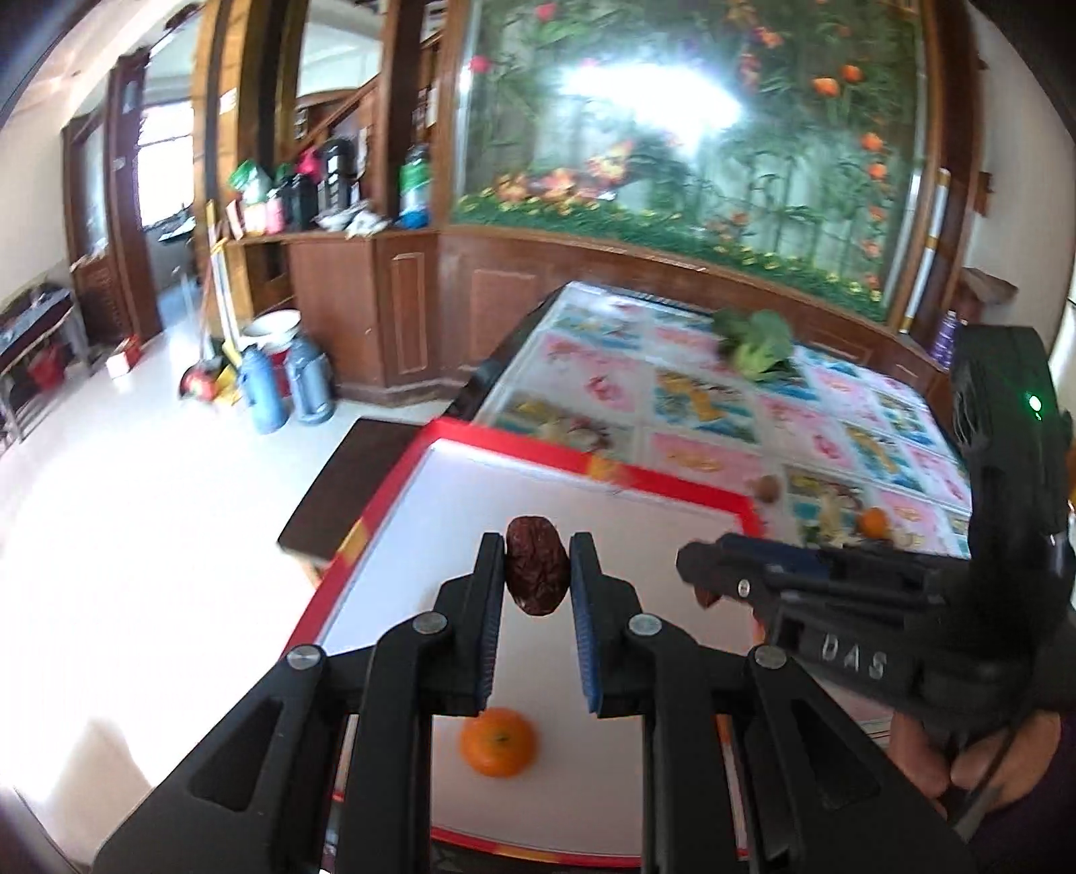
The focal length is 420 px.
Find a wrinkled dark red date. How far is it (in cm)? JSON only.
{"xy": [536, 565], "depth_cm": 10.7}
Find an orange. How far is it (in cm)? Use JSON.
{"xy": [500, 741], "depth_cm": 13.9}
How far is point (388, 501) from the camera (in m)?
0.26
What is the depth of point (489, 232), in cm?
127.6
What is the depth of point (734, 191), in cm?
108.9
